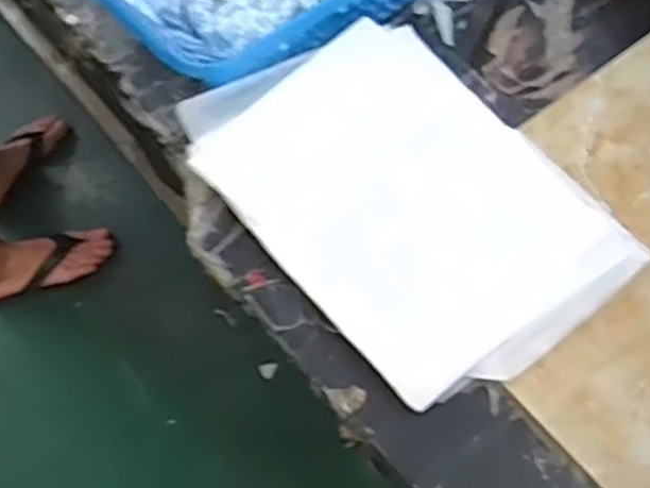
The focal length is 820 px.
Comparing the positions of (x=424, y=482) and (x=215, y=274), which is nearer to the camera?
(x=424, y=482)

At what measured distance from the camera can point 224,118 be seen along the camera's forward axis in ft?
2.285

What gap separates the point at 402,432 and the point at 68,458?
1062 millimetres

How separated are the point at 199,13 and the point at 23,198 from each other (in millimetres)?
1165

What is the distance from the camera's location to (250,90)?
70.0 cm

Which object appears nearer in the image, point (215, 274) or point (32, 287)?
point (215, 274)

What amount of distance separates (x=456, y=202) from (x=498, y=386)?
16.1 centimetres

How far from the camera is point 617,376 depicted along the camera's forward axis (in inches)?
20.92

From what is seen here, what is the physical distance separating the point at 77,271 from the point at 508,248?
1.169 m

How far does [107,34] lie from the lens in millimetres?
854

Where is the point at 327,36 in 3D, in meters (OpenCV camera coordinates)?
(0.006, -0.182, 0.738)

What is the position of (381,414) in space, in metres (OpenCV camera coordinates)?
(0.041, 0.118, 0.568)

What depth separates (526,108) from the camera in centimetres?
68.0

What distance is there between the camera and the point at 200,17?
2.400 ft

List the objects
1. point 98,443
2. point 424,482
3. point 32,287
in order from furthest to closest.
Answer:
point 32,287 > point 98,443 > point 424,482

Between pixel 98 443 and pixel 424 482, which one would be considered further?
pixel 98 443

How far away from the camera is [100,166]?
68.36 inches

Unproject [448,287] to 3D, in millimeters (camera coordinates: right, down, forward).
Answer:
(95, 33, 614)

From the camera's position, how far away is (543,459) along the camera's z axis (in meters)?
0.523

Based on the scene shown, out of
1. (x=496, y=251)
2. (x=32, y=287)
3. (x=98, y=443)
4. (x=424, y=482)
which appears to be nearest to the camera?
(x=424, y=482)

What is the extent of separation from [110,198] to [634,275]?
1284 millimetres

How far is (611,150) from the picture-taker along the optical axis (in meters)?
0.631

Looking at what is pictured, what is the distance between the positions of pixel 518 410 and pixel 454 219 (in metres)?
0.166
